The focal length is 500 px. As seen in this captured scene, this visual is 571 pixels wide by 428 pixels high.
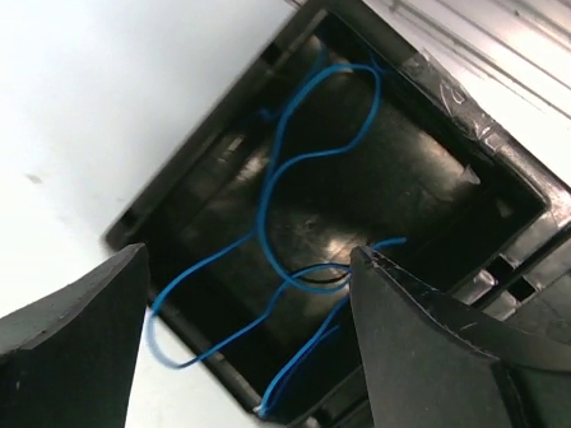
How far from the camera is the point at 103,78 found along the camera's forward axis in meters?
0.29

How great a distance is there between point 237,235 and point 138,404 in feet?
0.43

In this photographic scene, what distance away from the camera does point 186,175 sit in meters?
0.20

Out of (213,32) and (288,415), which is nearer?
(288,415)

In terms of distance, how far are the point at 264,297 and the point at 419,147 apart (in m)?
0.12

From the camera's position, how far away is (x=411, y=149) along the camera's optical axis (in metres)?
0.25

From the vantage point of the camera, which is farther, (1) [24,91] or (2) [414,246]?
(1) [24,91]

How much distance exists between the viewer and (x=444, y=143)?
247 mm

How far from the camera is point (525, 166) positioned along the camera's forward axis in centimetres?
17.5

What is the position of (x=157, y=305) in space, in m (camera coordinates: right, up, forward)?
(-0.064, -0.045, 0.244)

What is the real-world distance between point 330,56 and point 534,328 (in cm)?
16.5

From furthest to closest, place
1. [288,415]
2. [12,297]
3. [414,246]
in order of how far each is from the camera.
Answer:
[12,297] → [414,246] → [288,415]

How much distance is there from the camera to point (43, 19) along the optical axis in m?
0.29

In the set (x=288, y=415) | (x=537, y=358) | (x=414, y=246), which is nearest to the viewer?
(x=537, y=358)

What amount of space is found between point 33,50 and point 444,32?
0.24m

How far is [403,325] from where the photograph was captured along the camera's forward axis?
0.10 m

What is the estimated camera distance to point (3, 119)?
1.004 feet

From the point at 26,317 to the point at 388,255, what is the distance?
0.648ft

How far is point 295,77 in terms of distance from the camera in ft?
0.69

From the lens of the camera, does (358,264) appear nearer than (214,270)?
Yes

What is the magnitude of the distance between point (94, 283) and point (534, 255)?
145 mm

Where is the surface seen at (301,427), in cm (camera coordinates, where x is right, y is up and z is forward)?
(0.6, -8.7, 20.6)

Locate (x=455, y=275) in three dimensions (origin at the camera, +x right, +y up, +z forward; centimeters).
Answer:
(6.3, -2.3, 19.1)
